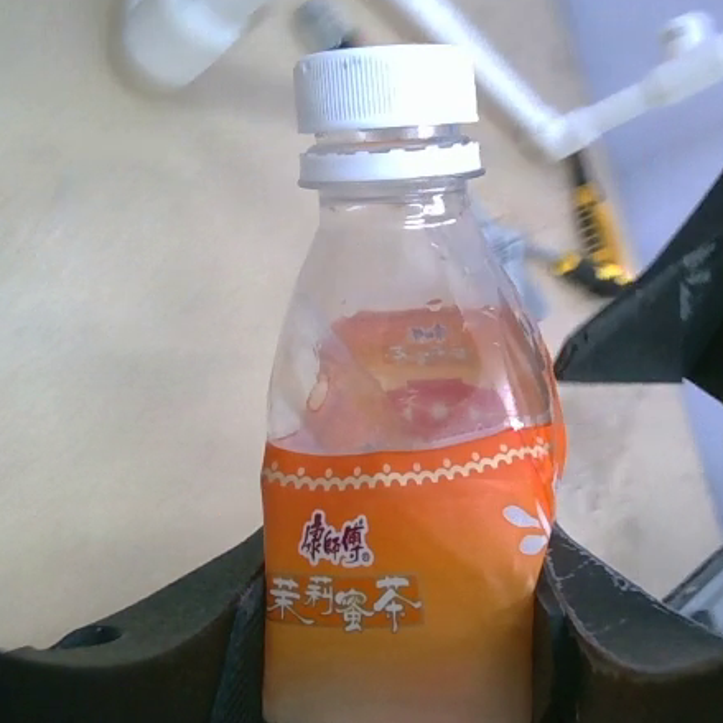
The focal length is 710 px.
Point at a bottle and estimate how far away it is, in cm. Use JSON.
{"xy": [417, 432], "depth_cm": 9.5}
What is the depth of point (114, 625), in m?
0.078
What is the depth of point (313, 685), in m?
0.090
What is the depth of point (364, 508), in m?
0.093
